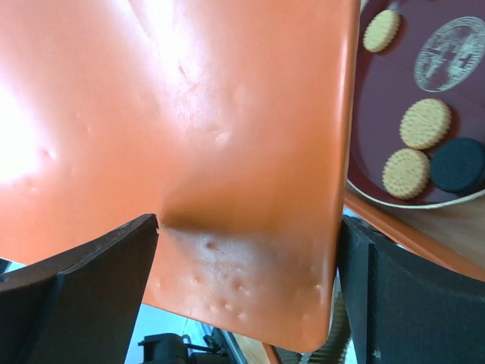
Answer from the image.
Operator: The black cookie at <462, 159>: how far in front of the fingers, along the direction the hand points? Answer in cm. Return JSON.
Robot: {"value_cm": 9.5}
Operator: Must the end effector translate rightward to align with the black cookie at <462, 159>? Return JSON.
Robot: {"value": true}
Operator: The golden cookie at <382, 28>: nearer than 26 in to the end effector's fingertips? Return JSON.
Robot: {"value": true}
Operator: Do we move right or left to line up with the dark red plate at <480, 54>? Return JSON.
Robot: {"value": "right"}
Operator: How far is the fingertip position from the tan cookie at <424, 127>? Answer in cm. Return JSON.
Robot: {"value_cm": 22.6}
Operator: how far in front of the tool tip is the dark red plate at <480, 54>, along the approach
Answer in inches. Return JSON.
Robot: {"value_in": 6.9}
